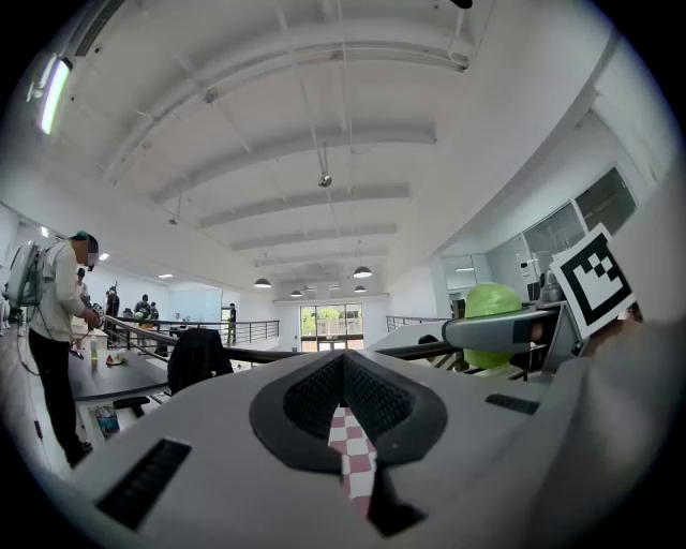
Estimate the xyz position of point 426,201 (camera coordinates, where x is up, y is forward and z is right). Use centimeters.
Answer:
(141.7, 284.5, 166.1)

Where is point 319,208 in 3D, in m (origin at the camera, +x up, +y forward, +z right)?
(1.550, 3.745, -0.539)

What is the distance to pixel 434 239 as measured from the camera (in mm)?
2757

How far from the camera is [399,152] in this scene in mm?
2251

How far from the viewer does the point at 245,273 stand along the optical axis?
546.1 cm

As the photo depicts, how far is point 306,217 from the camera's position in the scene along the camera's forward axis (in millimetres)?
4027

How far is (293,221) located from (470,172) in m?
3.959

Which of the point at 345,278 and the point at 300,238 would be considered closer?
the point at 300,238

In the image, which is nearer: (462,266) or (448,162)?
(448,162)

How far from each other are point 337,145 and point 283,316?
674.2 centimetres

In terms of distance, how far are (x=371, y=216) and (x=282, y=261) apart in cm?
364.9

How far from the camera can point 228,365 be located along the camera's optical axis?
72.1 cm

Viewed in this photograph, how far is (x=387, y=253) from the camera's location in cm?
588.3

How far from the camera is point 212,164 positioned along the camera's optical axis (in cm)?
204.1

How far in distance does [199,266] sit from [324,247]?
3.865 meters

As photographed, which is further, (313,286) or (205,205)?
(313,286)

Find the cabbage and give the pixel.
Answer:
(490, 305)

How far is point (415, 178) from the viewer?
291.9cm
